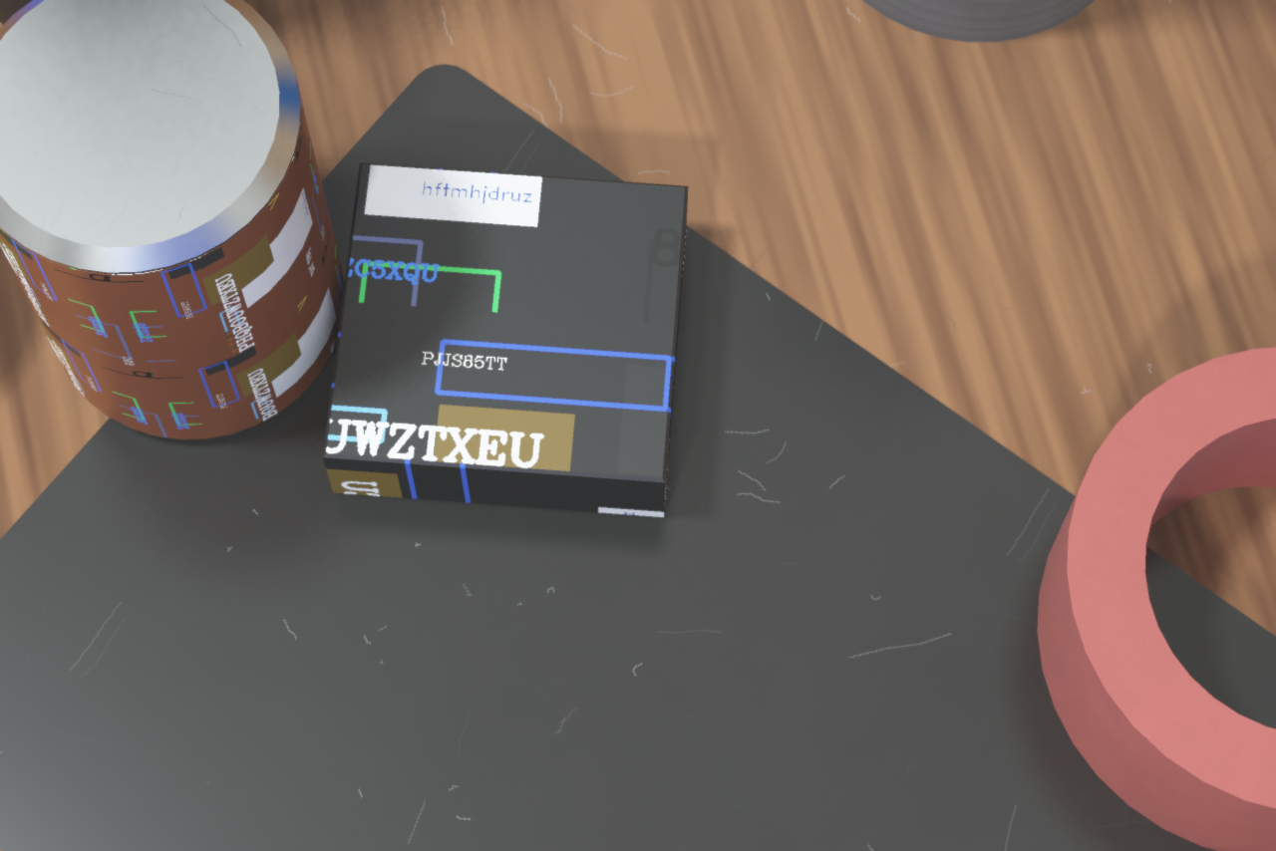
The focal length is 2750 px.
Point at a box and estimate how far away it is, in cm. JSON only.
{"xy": [507, 340], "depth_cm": 66.5}
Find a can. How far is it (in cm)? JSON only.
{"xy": [166, 209], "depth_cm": 58.5}
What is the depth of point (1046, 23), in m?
0.72
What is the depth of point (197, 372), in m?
0.64
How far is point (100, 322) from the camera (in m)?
0.61
